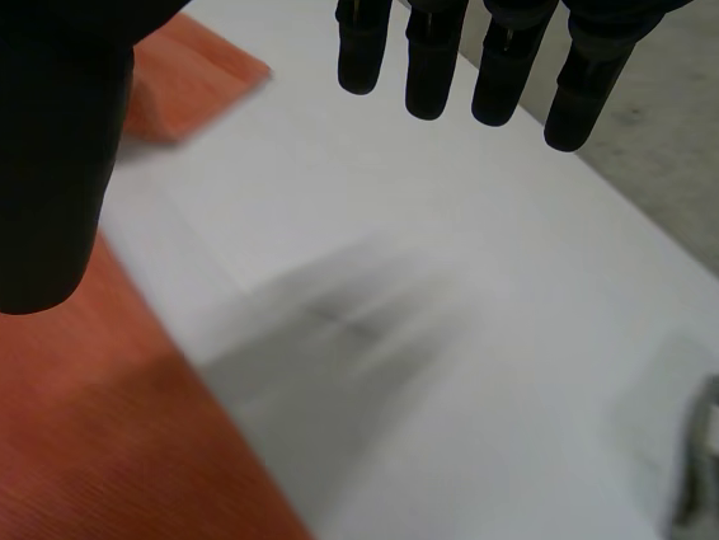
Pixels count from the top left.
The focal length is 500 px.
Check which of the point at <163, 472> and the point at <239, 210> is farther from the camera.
The point at <239, 210> is deeper.

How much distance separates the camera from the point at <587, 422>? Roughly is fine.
Looks like 0.31 meters.

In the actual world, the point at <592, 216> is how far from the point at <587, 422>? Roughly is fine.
My estimate is 0.29 meters.

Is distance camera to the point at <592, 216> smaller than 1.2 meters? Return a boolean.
true

